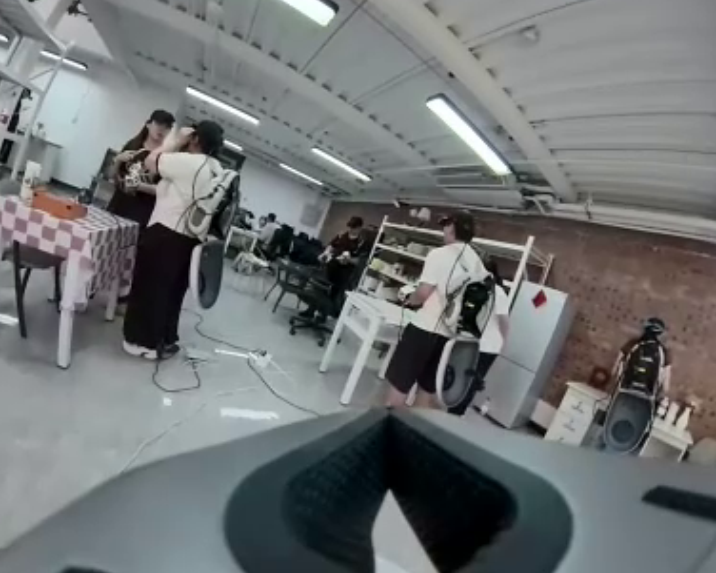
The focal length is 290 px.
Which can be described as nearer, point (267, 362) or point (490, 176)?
point (267, 362)

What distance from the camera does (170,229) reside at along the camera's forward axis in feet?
4.991

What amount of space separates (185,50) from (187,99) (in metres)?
1.479

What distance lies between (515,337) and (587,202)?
5.351 feet

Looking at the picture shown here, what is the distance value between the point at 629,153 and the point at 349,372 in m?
3.258

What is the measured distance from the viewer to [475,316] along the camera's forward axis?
1658mm

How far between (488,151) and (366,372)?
8.007 feet

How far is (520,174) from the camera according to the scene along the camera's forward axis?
305.1 centimetres

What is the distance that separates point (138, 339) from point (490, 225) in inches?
162.93

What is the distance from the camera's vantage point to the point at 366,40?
6.391 feet

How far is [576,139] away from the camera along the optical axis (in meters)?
1.973

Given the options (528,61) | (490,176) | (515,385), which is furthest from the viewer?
(490,176)

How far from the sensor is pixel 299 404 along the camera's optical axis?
1858 millimetres

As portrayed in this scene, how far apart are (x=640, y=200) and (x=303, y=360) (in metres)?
3.894

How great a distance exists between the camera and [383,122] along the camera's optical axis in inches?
131.39

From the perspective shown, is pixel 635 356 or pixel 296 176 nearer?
pixel 635 356

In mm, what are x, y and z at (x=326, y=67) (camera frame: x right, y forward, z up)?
(-371, 2536, 2279)

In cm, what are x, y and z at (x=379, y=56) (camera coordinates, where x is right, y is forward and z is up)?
(15.7, 209.9, 204.2)

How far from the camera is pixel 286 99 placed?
3.531m

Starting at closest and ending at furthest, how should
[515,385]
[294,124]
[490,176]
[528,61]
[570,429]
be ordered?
[528,61], [570,429], [515,385], [490,176], [294,124]

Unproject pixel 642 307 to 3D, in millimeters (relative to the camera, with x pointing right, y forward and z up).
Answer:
(2765, 2042, -246)

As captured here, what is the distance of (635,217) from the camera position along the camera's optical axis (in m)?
2.074

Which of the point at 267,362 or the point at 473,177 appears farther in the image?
the point at 473,177
